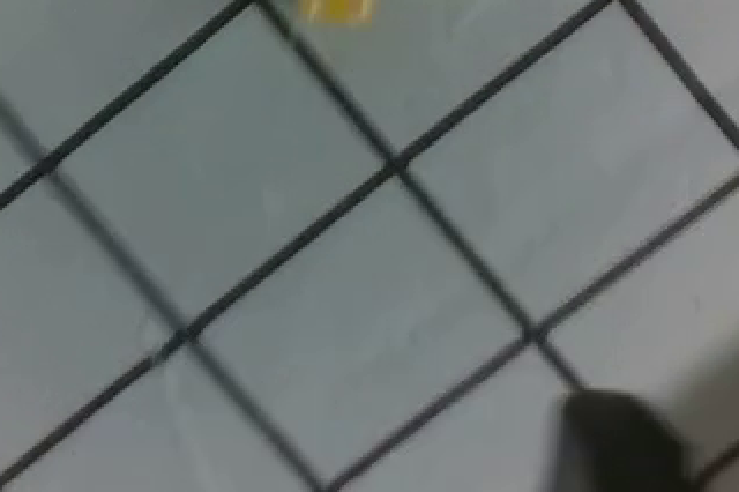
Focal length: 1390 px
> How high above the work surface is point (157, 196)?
roughly 0 mm
